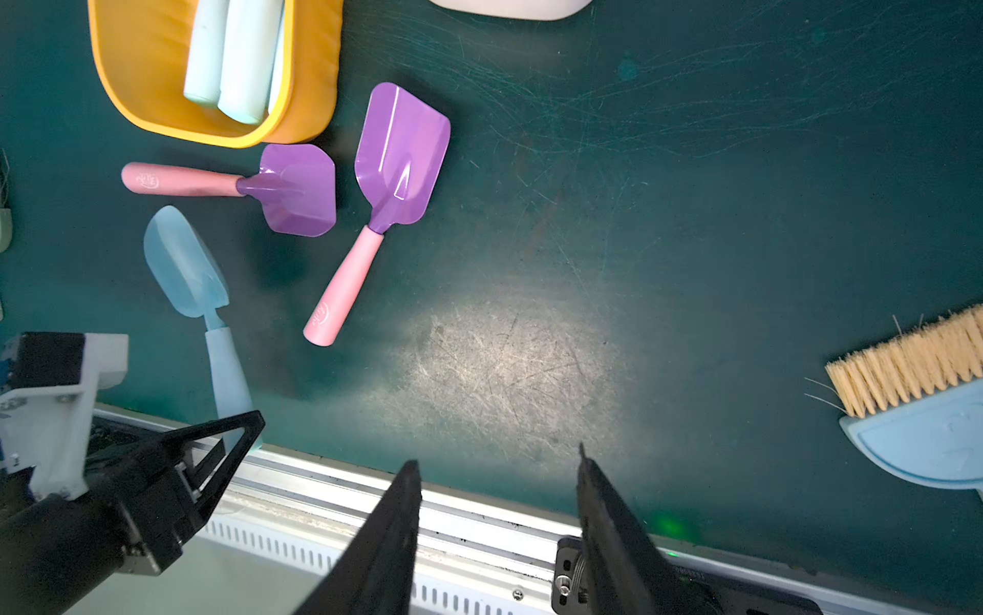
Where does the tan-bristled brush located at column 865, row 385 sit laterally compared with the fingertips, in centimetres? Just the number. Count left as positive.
-24.5
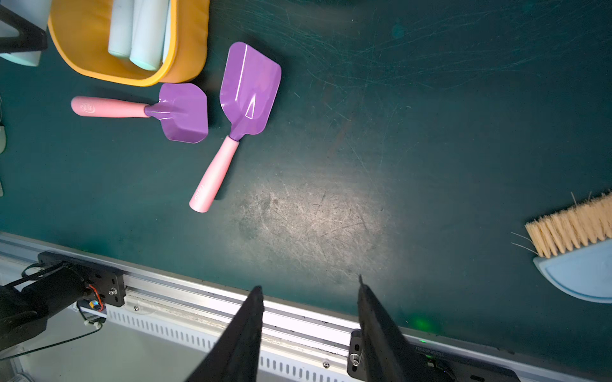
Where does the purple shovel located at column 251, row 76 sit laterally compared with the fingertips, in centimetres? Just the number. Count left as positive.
+6.5
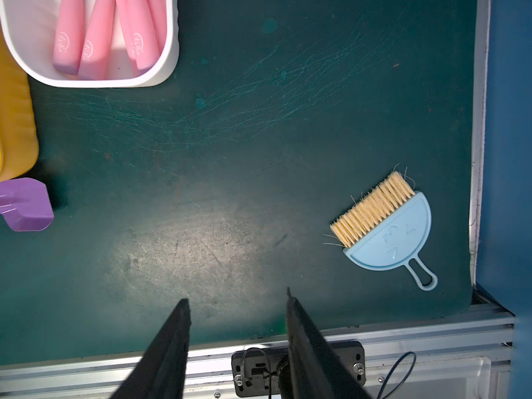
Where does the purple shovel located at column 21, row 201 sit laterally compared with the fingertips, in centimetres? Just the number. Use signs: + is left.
+28.4
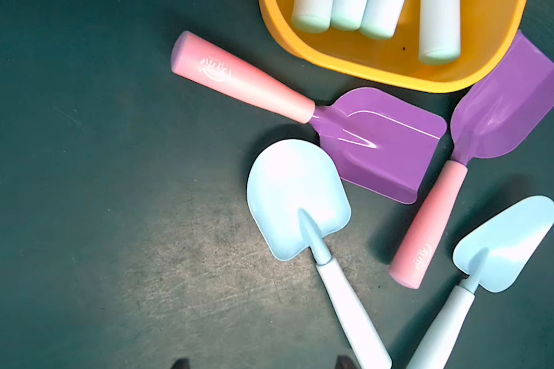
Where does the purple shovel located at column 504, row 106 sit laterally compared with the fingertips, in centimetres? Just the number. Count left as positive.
-19.9
